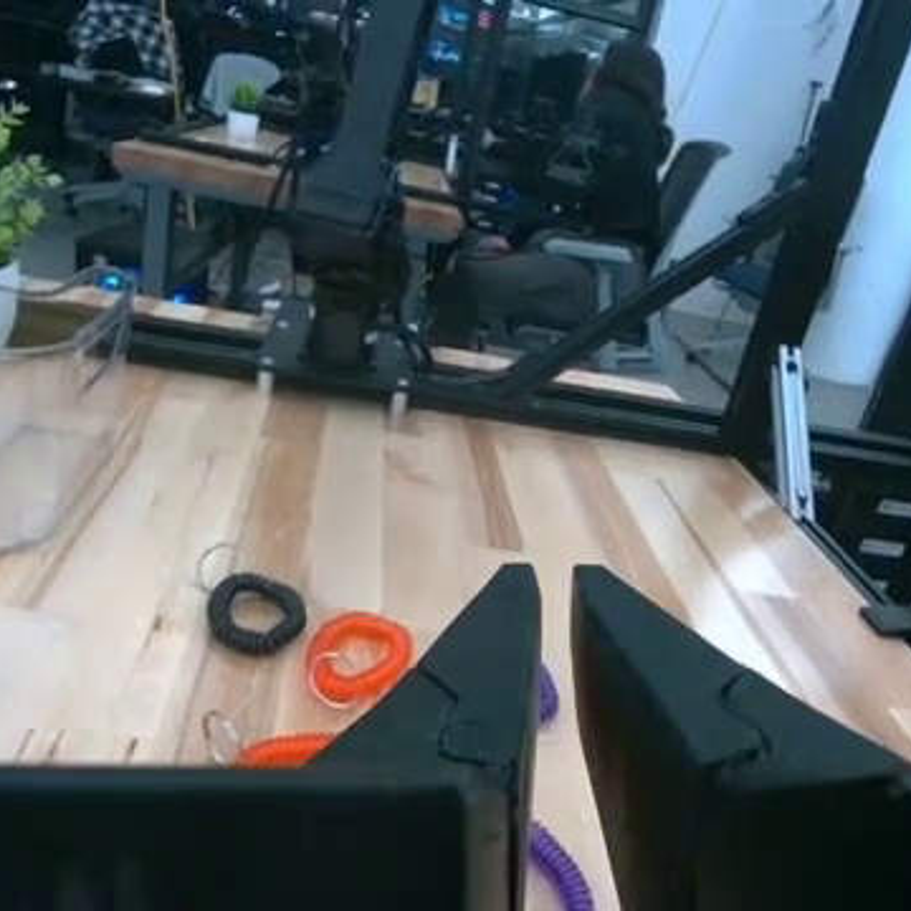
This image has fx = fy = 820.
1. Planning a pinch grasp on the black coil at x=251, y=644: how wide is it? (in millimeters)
45 millimeters.
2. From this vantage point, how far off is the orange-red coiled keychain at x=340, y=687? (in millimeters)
351 millimeters.
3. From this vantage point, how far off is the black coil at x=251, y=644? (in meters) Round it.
0.36 meters.
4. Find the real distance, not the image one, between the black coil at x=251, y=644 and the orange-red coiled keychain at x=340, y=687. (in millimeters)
45 millimeters.
